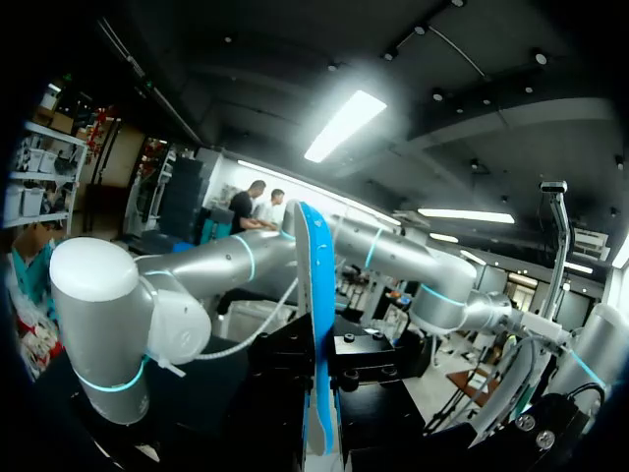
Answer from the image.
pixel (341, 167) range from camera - 3.99 metres.
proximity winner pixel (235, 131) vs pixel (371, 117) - Pixel (371, 117).
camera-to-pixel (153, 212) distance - 2.99 metres.
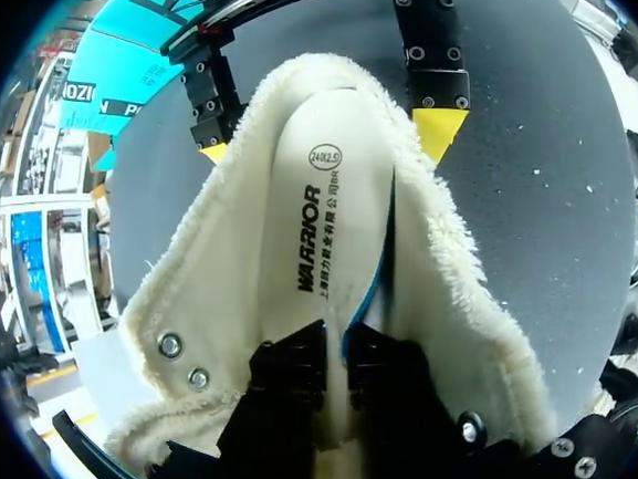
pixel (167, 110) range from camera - 0.20 metres.
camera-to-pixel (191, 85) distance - 0.08 metres.
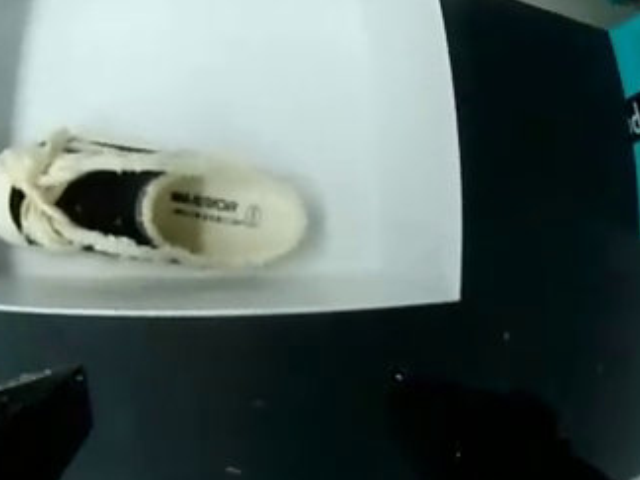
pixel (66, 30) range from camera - 0.30 metres.
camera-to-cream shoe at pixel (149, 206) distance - 0.25 metres.
